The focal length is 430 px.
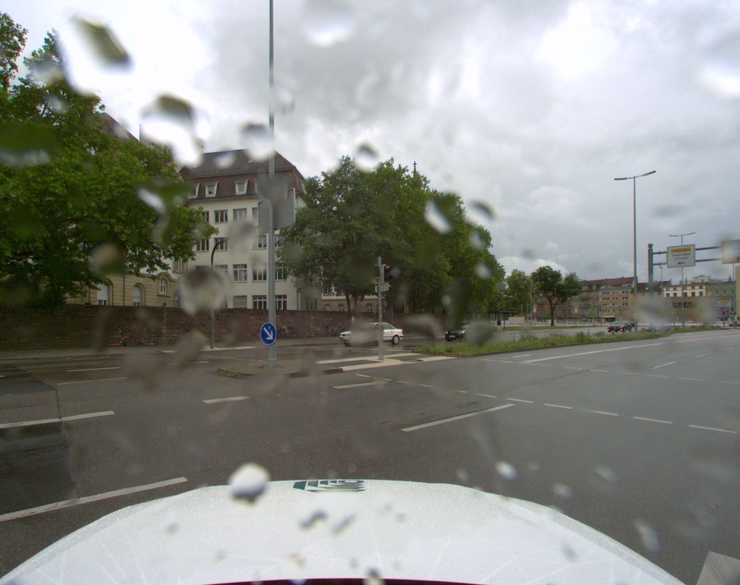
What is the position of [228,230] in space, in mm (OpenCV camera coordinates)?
(-16067, -6884, 47582)

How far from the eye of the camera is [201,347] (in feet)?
76.9

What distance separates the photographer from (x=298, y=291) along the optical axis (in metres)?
46.2

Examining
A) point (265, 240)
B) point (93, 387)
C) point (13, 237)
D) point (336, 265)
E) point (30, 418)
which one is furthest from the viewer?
point (265, 240)

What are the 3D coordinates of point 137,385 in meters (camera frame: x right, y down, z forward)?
(-4.80, 1.88, 8.33)

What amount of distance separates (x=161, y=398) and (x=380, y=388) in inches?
169

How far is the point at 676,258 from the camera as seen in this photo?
38362 mm

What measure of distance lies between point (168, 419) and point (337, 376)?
5.42m

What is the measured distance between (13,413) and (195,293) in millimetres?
44418

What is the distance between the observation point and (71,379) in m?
9.06

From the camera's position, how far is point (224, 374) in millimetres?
10277

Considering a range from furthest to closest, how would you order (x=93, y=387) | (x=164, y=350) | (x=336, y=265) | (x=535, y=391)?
1. (x=336, y=265)
2. (x=164, y=350)
3. (x=535, y=391)
4. (x=93, y=387)

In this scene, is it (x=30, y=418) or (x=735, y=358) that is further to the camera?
(x=735, y=358)

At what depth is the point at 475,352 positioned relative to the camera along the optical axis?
16.9 metres

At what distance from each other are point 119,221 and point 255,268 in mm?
28536

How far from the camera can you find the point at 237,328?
29542mm

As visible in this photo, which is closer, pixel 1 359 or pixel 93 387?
pixel 93 387

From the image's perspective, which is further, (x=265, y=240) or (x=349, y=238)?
(x=265, y=240)

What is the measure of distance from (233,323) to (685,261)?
3594cm

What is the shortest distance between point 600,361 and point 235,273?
40339 mm

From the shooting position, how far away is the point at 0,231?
14697mm

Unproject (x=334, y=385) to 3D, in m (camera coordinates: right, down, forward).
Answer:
(-0.81, 2.00, 9.22)

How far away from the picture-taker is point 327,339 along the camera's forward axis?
33526 millimetres
